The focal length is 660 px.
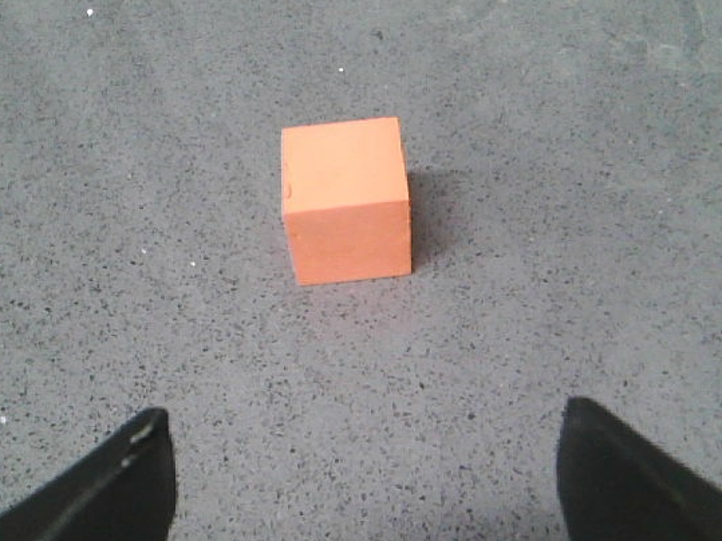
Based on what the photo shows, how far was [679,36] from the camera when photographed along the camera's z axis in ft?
1.514

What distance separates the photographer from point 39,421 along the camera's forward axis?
318 mm

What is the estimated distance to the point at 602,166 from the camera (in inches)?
15.43

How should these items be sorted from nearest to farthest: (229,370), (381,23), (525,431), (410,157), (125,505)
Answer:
(125,505) → (525,431) → (229,370) → (410,157) → (381,23)

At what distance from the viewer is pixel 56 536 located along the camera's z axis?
7.4 cm

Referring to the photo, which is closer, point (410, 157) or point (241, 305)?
point (241, 305)

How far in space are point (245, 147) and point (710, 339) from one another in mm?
288

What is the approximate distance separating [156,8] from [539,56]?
30.3 centimetres

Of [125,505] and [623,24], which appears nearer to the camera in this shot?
[125,505]

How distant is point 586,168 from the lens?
0.393 metres

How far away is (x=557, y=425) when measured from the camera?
0.297 meters

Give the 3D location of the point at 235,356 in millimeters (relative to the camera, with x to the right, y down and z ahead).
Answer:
(-63, 43, 331)

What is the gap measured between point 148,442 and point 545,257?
29.0 centimetres

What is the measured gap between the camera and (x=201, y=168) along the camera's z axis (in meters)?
0.418

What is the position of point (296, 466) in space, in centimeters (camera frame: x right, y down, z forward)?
(-2.9, 8.7, 29.5)

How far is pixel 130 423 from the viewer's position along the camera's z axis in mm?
105

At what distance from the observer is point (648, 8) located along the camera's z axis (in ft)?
1.588

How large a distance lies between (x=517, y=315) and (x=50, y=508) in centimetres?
28.0

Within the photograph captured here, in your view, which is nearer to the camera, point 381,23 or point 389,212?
point 389,212

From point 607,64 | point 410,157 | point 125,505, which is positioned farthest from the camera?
point 607,64

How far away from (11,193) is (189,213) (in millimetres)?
118

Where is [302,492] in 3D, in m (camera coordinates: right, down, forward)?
(-0.026, 0.096, 0.288)

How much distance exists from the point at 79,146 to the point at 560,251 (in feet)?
1.023
